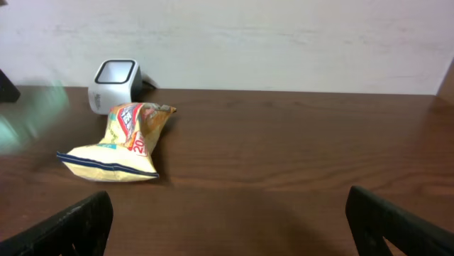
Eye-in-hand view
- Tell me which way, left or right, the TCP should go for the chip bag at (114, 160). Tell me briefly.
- Left for the chip bag at (114, 160).
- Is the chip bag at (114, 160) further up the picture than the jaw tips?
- Yes.
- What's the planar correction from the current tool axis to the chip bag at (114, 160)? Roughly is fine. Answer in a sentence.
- You'd move 140 mm to the left and 87 mm down.
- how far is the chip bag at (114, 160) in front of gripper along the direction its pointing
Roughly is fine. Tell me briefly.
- Roughly 172 mm ahead of the tips.
